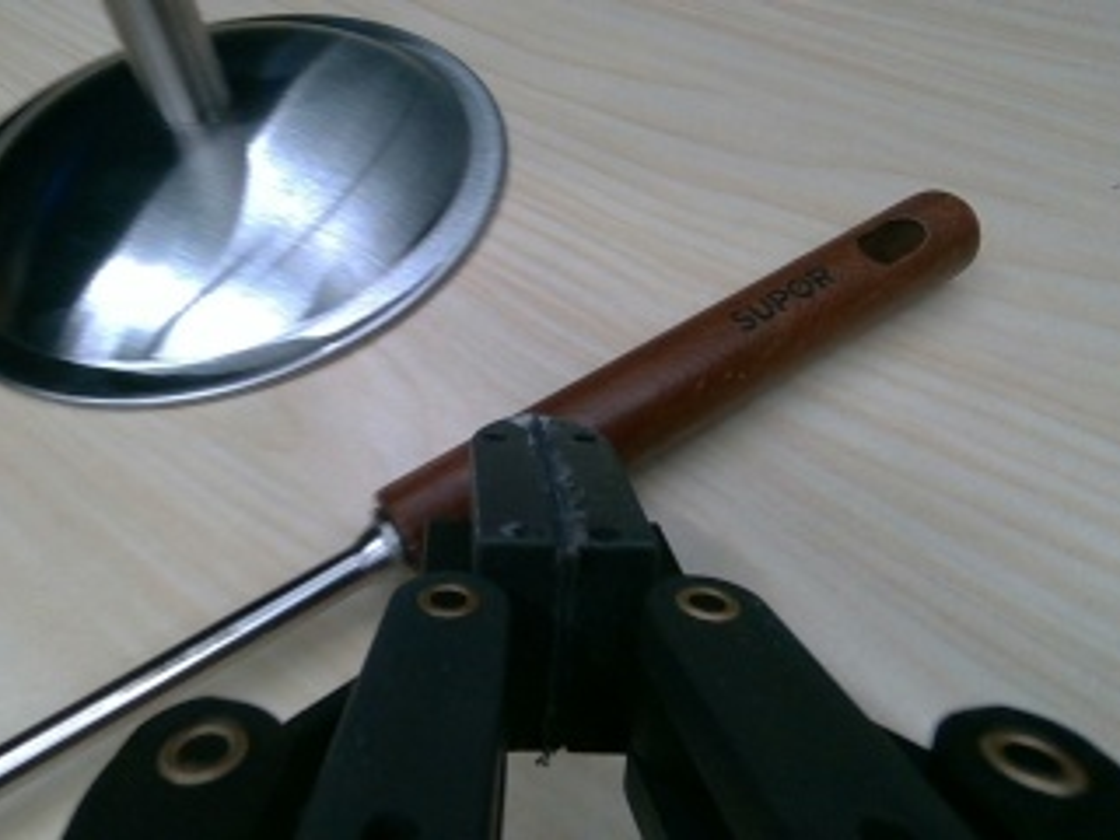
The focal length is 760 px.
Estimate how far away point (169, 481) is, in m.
0.15
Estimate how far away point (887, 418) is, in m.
0.14
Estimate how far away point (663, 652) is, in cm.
6.3
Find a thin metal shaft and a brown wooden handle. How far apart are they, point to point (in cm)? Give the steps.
Thin metal shaft: pixel (183, 96), depth: about 17.1 cm
Brown wooden handle: pixel (684, 376), depth: about 12.0 cm
Gap across the image: about 11.8 cm
Depth gap = 17.1 - 12.0 = 5.1 cm
Distance = sqrt(gap across the image^2 + depth gap^2) = sqrt(11.8^2 + 5.1^2) = 12.9 cm
